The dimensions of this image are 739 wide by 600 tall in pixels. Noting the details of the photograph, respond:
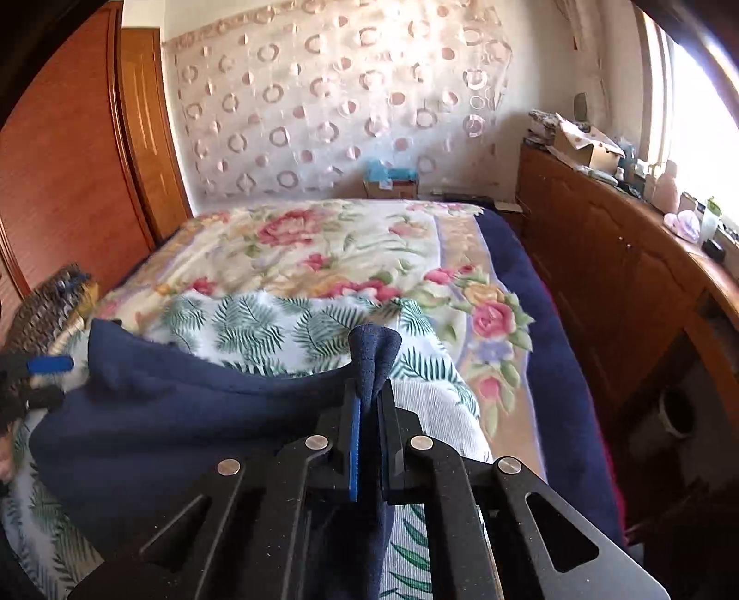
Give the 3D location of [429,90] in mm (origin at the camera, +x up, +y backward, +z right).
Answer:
(1340, -1264, 375)

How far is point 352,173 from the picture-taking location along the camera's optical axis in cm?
169.4

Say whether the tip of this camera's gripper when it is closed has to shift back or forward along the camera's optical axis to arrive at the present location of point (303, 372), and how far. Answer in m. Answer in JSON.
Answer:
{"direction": "forward", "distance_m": 0.393}

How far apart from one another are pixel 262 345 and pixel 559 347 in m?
0.664

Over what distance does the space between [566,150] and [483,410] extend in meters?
1.355

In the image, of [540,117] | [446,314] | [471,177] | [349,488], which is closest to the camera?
[349,488]

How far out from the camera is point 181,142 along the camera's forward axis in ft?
4.808

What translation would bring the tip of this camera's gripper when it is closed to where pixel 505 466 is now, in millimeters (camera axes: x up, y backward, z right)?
(-3, 68, 36)

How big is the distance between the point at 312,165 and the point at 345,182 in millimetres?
253

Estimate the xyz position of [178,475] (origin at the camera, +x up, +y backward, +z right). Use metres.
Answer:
(-0.100, -0.128, -0.118)

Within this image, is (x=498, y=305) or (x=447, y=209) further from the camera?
(x=447, y=209)

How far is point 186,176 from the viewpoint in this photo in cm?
165.9

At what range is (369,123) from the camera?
1.462m

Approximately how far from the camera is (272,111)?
1.392 meters

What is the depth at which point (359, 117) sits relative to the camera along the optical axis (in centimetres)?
144.1

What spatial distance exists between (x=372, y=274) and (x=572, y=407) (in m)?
0.603

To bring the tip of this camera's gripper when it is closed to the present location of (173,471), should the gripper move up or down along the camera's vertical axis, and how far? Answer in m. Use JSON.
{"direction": "down", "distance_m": 0.062}

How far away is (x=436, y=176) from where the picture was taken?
1638 mm

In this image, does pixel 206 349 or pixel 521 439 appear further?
pixel 206 349

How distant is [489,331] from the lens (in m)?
0.611

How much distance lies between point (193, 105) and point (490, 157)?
205.8cm

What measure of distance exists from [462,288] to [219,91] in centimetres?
194.9

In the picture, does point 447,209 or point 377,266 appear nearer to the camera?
point 377,266

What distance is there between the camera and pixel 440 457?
2.63 inches

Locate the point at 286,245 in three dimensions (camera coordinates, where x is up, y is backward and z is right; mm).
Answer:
(248, -950, -282)

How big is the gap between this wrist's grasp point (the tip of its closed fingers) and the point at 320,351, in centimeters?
44.6

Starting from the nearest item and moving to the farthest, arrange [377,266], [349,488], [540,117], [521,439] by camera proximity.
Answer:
[349,488] → [521,439] → [377,266] → [540,117]
